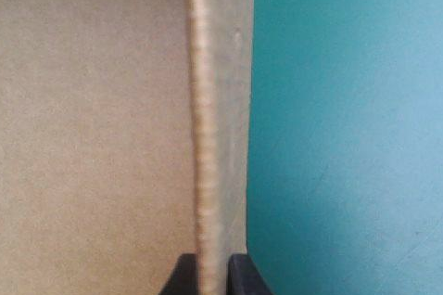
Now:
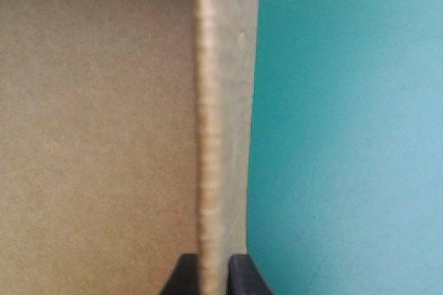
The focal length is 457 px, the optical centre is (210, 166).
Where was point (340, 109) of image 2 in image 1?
[345, 4]
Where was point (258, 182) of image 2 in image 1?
[263, 87]
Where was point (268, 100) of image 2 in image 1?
[271, 2]
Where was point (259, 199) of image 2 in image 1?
[265, 104]
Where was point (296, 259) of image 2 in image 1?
[302, 158]
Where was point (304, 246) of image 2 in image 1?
[310, 145]
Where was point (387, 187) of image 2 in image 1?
[394, 80]
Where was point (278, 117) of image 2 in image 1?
[282, 19]
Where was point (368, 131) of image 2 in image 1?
[374, 24]
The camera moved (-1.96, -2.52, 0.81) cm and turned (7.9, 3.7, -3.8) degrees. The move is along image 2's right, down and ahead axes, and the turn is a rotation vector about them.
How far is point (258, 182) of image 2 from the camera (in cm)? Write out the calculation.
Same point in image 1: (263, 87)
Lens distortion: small
Corrected for the turn = (263, 87) rotated by (-7.9, -3.7, 3.8) degrees = (236, 154)
Shift in y = 154 - 182 = -28 px
Pixels from centre = 154 - 166 = -12 px
Depth = (focal length * move down - pixels from centre * move ahead) / shift = (457 * (-2.52) - (-12) * 0.81) / (-28) = (-1151.64 - (-9.72)) / (-28) = -1141.92 / (-28) = 40.8 cm
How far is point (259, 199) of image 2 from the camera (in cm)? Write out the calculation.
Same point in image 1: (265, 104)
Lens distortion: small
Corrected for the turn = (265, 104) rotated by (-7.9, -3.7, 3.8) degrees = (237, 170)
Shift in y = 170 - 199 = -29 px
Pixels from centre = 170 - 166 = 4 px
Depth = (focal length * move down - pixels from centre * move ahead) / shift = (457 * (-2.52) - 4 * 0.81) / (-29) = (-1151.64 - 3.24) / (-29) = -1154.88 / (-29) = 39.8 cm
